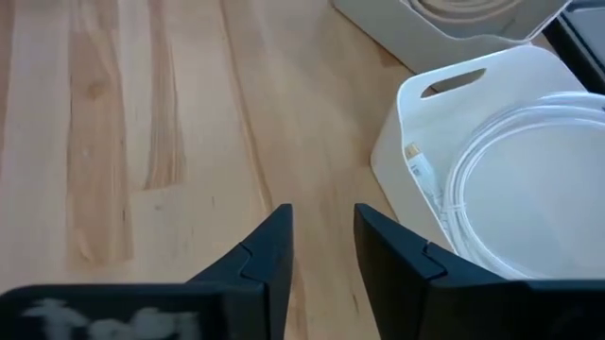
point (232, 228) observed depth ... 0.229 m
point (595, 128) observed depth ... 0.198 m
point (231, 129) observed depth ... 0.260 m
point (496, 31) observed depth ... 0.296 m
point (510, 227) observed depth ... 0.250 m
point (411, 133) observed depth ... 0.265 m
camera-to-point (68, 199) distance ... 0.223 m
